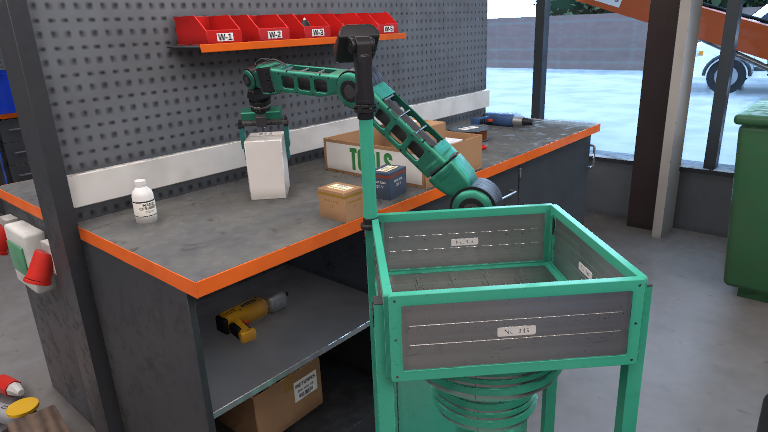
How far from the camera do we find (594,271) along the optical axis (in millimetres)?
1169

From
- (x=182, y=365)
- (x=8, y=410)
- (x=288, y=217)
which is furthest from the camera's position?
(x=8, y=410)

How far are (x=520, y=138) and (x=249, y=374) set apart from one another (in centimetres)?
169.4

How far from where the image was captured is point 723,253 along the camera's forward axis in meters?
3.525

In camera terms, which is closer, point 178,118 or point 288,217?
point 288,217

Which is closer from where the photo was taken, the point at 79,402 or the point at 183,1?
the point at 183,1

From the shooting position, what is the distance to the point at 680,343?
2.585 metres

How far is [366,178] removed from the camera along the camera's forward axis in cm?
131.6

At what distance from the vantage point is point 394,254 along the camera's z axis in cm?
141.4

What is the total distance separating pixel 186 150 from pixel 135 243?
0.526 m

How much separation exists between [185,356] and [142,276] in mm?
241

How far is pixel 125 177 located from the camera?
1.796m

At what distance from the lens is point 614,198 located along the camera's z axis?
420.1 centimetres

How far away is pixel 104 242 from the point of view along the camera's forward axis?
158.1 centimetres

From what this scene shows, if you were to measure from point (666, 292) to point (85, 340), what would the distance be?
2.797 metres

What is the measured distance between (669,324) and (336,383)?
1.675 metres

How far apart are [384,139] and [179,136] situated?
0.887 meters

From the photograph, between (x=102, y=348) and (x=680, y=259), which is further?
(x=680, y=259)

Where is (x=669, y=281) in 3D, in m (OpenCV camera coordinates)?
(1.620, 0.372, 3.186)

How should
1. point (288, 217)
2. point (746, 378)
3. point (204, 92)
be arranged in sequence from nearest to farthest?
point (288, 217) < point (204, 92) < point (746, 378)

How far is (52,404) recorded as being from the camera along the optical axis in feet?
7.659

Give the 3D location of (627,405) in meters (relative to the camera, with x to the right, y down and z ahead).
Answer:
(0.467, 0.363, 1.076)

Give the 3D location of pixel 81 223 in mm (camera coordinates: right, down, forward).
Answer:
(-926, 23, 1720)
